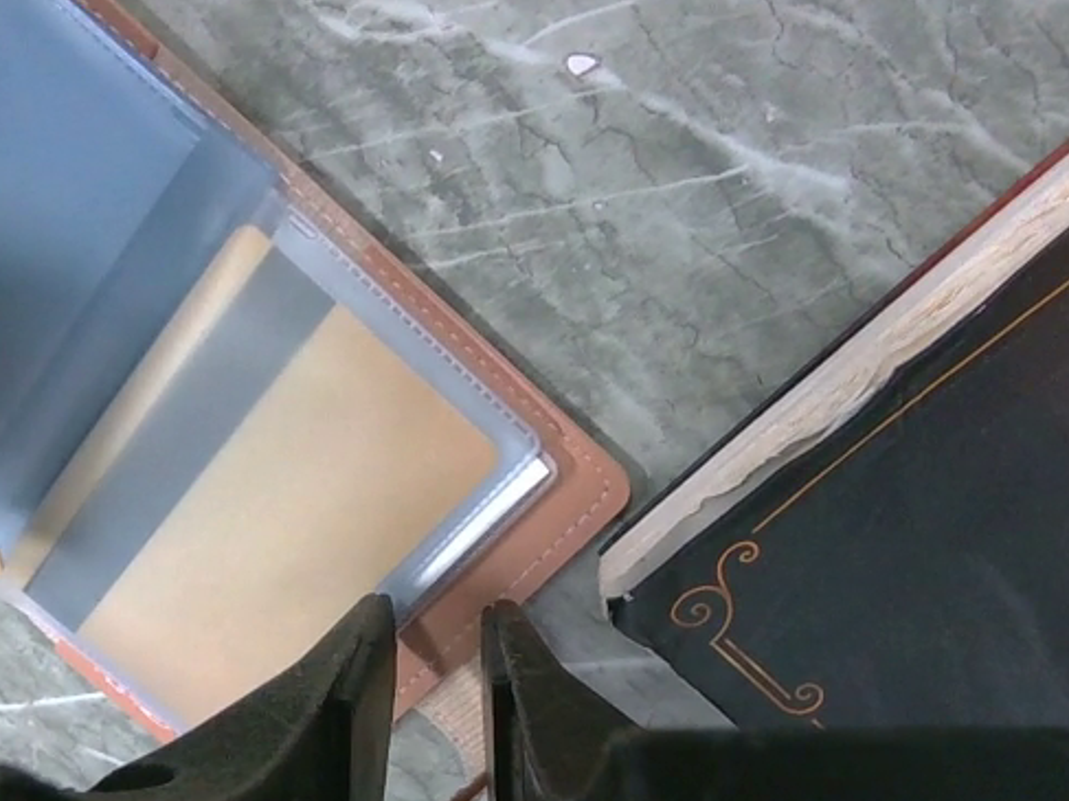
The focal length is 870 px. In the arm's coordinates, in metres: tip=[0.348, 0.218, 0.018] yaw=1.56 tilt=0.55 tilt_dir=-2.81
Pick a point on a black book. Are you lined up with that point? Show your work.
Black book: pixel (916, 545)
Where the gripper would land: (459, 592)
Offset right in the picture ≈ 0.069 m
Offset up in the picture ≈ 0.021 m
Picture right, in the arm's axes = (cos(yaw), sin(yaw)) = (cos(1.56), sin(1.56)) = (0.011, 1.000)
Picture up, in the arm's axes = (-sin(yaw), cos(yaw)) = (-1.000, 0.011)
Move = offset right * picture right + offset up * picture up = 0.069 * (0.011, 1.000) + 0.021 * (-1.000, 0.011) = (-0.020, 0.069) m
New position = tip + move = (0.348, 0.218) + (-0.020, 0.069) = (0.328, 0.287) m
Length of the move = sqrt((-0.020)^2 + 0.069^2) = 0.072 m
Lined up (within 0.02 m)? 0.072 >= 0.02, so no
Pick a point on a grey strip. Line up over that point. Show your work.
Grey strip: pixel (282, 306)
Where the gripper would land: (459, 592)
Offset right in the picture ≈ -0.029 m
Offset up in the picture ≈ 0.050 m
Picture right, in the arm's axes = (cos(yaw), sin(yaw)) = (cos(1.56), sin(1.56)) = (0.011, 1.000)
Picture up, in the arm's axes = (-sin(yaw), cos(yaw)) = (-1.000, 0.011)
Move = offset right * picture right + offset up * picture up = -0.029 * (0.011, 1.000) + 0.050 * (-1.000, 0.011) = (-0.050, -0.028) m
New position = tip + move = (0.348, 0.218) + (-0.050, -0.028) = (0.298, 0.190) m
Length of the move = sqrt((-0.050)^2 + (-0.028)^2) = 0.057 m
Lined up to begin with (within 0.02 m)? 0.057 >= 0.02, so no
